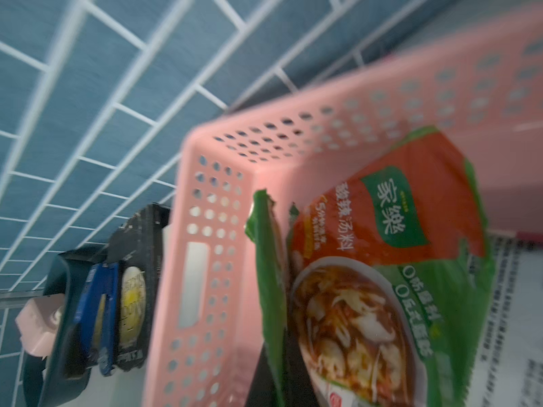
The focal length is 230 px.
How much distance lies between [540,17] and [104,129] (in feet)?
0.988

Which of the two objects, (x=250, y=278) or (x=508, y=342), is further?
(x=250, y=278)

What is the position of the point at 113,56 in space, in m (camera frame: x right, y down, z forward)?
(-0.117, -0.102, 0.174)

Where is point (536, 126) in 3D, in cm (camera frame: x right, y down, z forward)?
(15.8, -4.3, 13.6)

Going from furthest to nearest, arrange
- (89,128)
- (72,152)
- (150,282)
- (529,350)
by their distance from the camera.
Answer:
(150,282) > (72,152) > (89,128) > (529,350)

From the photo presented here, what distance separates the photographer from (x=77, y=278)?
393 millimetres

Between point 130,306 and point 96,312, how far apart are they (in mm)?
50

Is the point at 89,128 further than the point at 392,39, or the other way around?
the point at 89,128

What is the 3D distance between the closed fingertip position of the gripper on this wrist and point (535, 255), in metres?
0.123

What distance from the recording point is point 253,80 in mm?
215

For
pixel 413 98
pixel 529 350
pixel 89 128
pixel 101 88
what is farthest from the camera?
pixel 89 128

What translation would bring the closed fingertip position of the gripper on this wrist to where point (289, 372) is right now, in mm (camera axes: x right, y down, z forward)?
(4, -5, -25)

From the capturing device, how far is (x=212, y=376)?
8.11 inches

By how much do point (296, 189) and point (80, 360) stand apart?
1.209 feet

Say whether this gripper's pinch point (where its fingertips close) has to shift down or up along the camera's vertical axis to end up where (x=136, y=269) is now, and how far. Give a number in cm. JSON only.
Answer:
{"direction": "down", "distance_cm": 4.1}

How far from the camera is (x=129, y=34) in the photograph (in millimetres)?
164

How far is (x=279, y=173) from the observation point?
245 millimetres

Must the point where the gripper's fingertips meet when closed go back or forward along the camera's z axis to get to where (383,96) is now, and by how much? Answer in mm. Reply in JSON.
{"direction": "forward", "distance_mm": 34}

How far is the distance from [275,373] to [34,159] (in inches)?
12.68

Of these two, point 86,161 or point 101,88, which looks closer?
point 101,88

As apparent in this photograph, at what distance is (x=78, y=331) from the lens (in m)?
0.317

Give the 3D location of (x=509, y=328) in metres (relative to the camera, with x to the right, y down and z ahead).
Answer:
(0.106, 0.052, 0.098)

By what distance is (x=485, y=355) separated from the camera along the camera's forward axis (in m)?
0.101

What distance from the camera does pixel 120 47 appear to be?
6.70 inches

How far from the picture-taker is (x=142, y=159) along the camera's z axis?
276 mm

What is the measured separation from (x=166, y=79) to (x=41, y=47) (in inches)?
3.05

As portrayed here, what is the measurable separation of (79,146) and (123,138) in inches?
1.78
